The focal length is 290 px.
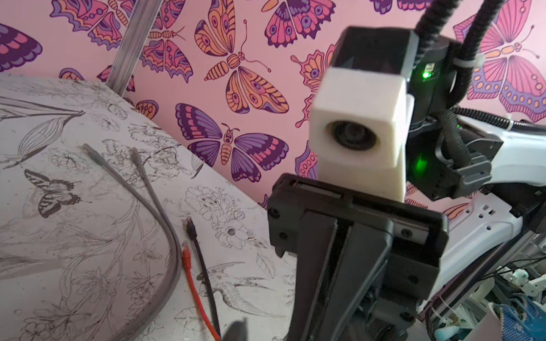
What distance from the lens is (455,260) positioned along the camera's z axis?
1.237 ft

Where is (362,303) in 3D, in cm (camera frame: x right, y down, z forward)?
(5.1, 7.1, 15.8)

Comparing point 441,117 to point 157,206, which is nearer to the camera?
point 441,117

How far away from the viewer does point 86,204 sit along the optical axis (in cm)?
43.4

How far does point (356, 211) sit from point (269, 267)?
43.0 cm

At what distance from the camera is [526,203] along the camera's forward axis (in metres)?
0.360

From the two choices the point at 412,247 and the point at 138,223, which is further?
the point at 138,223

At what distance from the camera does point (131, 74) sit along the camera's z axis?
828 mm

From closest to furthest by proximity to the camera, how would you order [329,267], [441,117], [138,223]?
[329,267] → [441,117] → [138,223]

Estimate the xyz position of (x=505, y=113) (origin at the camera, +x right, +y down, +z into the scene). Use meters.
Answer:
(0.506, -0.116, 0.583)

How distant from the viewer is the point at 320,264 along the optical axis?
0.138m

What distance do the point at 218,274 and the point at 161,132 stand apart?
1.395 feet

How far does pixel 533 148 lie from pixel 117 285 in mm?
499

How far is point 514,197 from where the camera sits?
0.371 m

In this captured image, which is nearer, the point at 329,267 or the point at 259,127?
the point at 329,267

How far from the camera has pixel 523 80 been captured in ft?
1.852

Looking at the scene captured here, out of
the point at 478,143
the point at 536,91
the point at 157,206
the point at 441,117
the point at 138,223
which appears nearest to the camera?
the point at 441,117

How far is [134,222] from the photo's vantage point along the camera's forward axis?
0.458 meters

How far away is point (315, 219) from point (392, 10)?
626 millimetres

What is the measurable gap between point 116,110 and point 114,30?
19.7 centimetres

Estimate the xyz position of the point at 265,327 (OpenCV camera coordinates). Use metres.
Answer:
(-0.010, 0.221, 0.429)

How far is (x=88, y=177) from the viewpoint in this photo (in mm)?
482

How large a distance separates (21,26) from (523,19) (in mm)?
973
